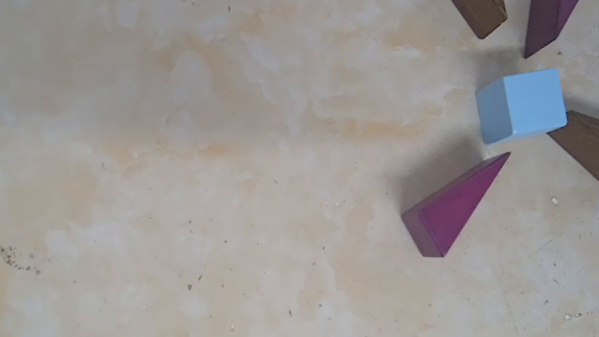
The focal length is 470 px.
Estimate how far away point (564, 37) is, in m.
0.279
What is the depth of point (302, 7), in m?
0.276
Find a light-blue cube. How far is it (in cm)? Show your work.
Location: (523, 110)
Edge pixels: (514, 74), (526, 136)
Apparent span = sqrt((526 - 514)^2 + (136 - 74)^2) = 63 px
Real span ≈ 3.1 cm
Distance from the camera = focal length * real span / apparent span = 470 * 3.1 / 63 = 23.1 cm
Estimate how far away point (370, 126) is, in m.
0.275
